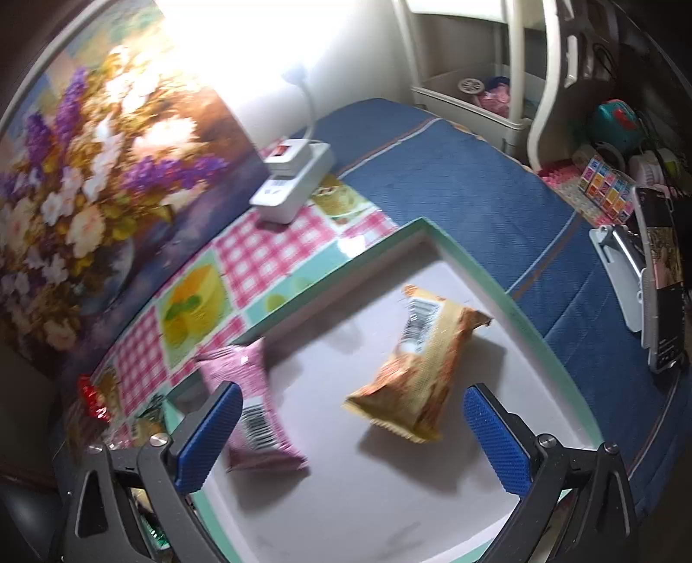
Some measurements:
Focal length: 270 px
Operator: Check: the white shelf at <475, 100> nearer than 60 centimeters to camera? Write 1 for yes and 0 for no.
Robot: 1
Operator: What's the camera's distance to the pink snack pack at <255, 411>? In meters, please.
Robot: 0.168 meters
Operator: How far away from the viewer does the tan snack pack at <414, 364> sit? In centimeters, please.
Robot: 14.4 centimeters
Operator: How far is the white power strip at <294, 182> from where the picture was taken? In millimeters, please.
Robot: 263 millimeters
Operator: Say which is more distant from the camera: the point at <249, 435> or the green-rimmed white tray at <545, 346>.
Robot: the point at <249, 435>
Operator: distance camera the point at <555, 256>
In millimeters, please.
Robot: 187 millimeters
